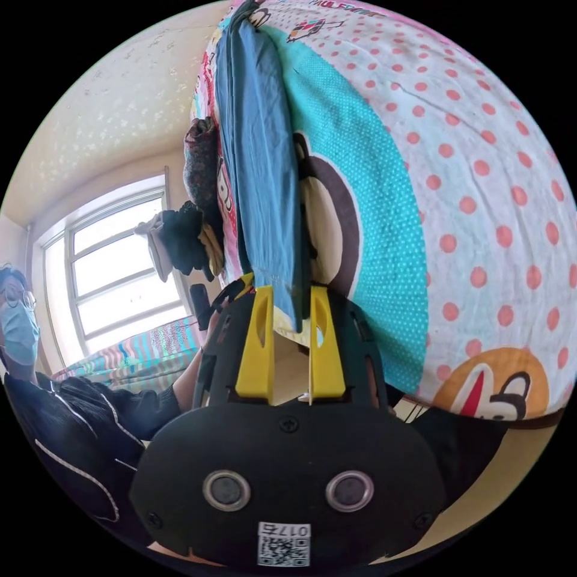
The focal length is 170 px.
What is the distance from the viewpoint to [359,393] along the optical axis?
5.8cm

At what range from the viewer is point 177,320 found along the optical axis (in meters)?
1.186

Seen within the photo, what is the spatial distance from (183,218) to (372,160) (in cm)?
68.1

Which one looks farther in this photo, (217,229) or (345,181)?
(217,229)

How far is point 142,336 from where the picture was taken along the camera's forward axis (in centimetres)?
101.3

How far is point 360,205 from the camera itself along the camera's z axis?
0.097 metres

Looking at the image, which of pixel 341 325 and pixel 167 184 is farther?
pixel 167 184

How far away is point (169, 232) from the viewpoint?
0.520m

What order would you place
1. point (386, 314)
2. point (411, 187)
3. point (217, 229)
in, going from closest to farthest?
point (411, 187), point (386, 314), point (217, 229)

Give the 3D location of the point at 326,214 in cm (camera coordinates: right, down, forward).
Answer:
(3.3, -6.6, 12.8)

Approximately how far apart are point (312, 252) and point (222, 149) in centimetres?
41.7

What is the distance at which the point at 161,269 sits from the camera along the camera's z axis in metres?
0.543

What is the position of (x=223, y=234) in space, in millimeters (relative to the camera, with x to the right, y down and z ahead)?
(-239, -232, 595)

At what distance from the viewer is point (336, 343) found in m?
0.078

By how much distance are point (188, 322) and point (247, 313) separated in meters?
1.371

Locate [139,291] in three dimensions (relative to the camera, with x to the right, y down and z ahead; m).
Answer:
(-1.402, -0.029, 1.257)

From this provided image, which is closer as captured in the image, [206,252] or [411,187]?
[411,187]

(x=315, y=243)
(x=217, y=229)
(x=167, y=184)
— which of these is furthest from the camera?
(x=167, y=184)

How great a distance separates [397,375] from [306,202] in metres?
0.161

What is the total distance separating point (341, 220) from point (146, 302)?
1.811 metres

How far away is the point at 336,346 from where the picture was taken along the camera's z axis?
76 millimetres

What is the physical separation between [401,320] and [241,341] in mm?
90

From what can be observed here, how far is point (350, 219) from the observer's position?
108 millimetres
